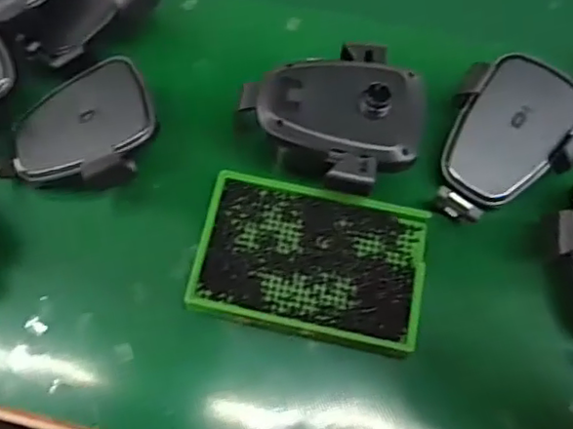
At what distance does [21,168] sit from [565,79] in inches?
14.37

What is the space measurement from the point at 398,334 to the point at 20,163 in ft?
0.885

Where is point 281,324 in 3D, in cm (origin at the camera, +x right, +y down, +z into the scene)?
(-0.3, 6.5, 36.7)

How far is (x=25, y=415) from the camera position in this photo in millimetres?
361

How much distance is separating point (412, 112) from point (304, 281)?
12.3cm

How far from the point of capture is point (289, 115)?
1.211ft

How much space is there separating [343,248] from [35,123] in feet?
0.738

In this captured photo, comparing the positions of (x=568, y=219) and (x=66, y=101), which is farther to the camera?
(x=66, y=101)

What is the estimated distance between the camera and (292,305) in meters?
0.378

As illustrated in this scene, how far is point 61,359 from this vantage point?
1.227 ft

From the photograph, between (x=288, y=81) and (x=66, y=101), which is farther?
(x=66, y=101)

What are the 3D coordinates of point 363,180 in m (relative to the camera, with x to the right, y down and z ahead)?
(0.045, -0.020, 0.365)

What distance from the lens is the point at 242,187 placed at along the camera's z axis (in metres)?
0.403

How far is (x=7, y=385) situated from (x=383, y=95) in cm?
28.4

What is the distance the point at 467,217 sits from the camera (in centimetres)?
40.0

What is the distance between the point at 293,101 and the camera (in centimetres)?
37.0

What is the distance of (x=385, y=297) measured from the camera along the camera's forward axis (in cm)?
37.7

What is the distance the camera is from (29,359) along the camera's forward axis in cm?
37.1

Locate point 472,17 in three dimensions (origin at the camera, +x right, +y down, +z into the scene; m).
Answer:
(0.142, -0.151, 0.478)

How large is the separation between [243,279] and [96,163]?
4.57 inches
